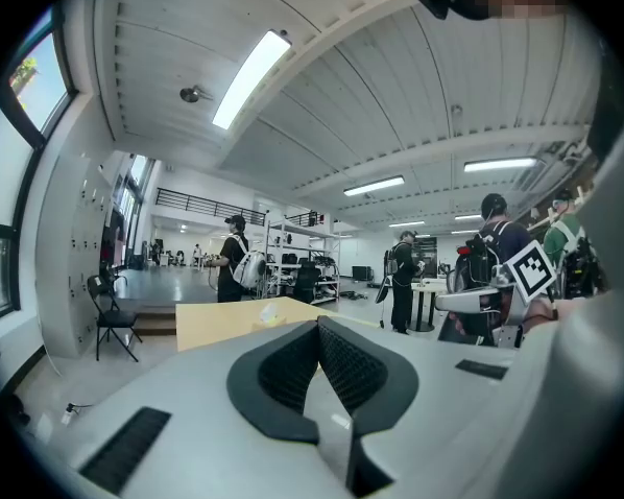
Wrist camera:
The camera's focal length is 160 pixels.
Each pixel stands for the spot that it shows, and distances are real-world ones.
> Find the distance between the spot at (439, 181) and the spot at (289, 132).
about 3.03 m
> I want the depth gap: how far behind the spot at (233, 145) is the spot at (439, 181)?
about 0.73 m
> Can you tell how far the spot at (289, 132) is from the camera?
about 1.80 m
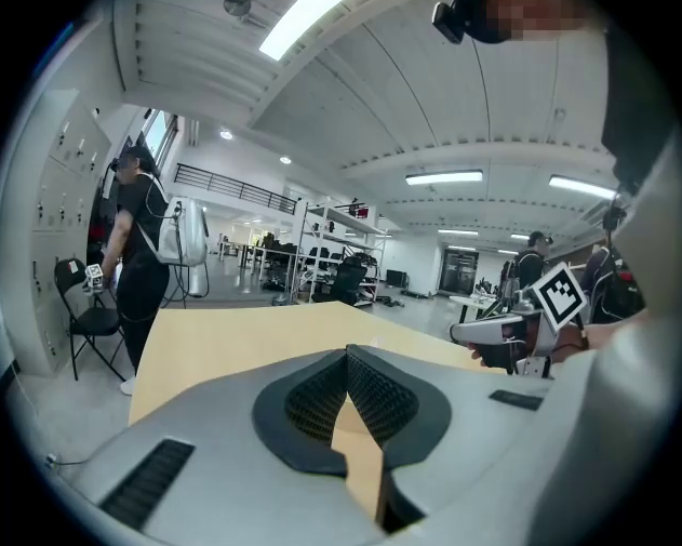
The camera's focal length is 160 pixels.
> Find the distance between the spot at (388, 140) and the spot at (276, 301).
about 2.86 m
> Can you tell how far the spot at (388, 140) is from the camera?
about 1.82 m
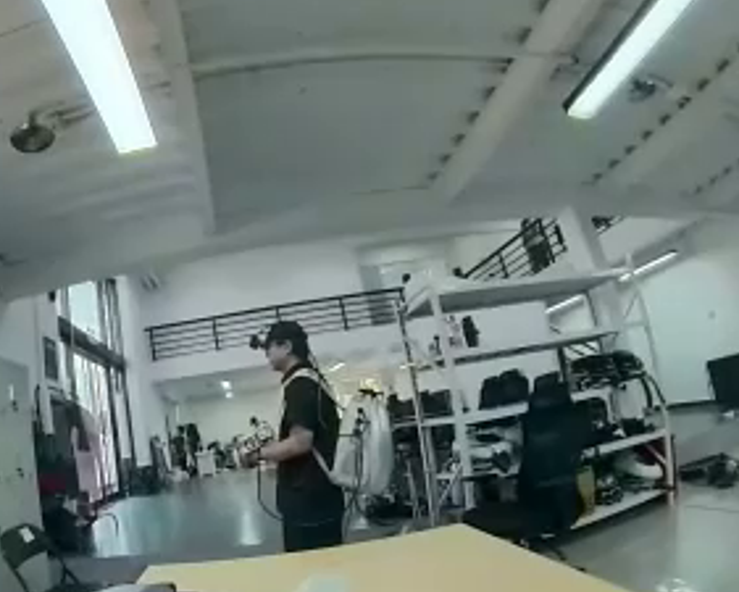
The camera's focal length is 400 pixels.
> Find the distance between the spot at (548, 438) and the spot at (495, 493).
about 0.51 m
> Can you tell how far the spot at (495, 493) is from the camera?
about 2.46 m
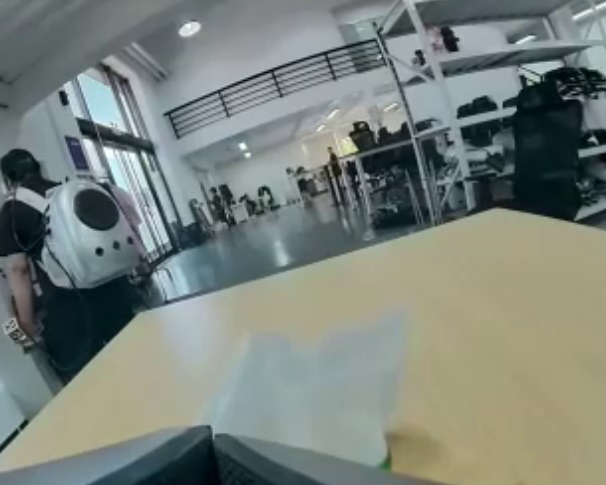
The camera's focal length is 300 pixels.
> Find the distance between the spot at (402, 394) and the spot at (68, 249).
about 1.14 m
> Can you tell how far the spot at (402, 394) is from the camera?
about 0.27 m
